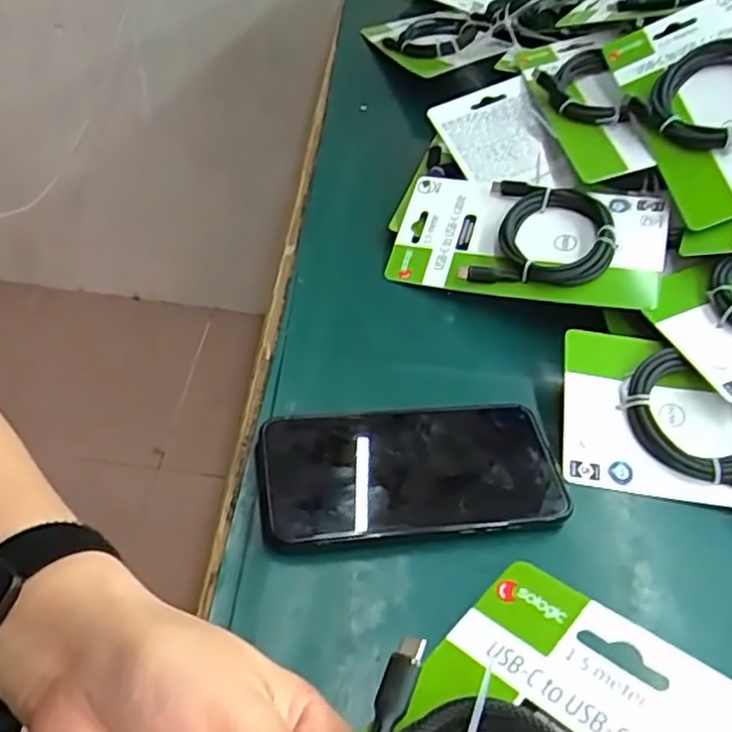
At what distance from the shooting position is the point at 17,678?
0.756ft

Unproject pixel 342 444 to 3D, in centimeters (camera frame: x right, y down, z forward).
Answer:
(-1.2, 4.1, 37.1)

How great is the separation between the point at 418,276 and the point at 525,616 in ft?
0.93

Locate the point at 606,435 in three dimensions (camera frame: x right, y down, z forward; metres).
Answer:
(0.138, 0.040, 0.403)

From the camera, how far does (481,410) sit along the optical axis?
40.9 cm

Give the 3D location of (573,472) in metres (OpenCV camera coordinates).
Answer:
(0.116, 0.060, 0.393)

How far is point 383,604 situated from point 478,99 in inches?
16.83

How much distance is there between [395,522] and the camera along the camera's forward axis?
1.140ft

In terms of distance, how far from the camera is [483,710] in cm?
21.5

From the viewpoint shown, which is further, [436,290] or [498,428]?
[436,290]

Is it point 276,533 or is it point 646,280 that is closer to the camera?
point 276,533

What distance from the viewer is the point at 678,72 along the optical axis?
50.2cm

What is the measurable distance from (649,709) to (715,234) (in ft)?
1.10

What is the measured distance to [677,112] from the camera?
1.605 feet

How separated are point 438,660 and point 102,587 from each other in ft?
0.39

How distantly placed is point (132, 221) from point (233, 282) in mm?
238

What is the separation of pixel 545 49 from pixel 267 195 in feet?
2.67

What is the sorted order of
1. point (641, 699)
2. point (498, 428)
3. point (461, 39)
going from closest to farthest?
point (641, 699), point (498, 428), point (461, 39)

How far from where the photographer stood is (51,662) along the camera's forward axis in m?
0.22

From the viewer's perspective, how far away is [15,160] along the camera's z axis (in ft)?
4.43

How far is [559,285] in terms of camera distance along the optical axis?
0.46 meters

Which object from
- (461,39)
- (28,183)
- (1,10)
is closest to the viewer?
(461,39)

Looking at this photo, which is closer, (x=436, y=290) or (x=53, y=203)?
(x=436, y=290)
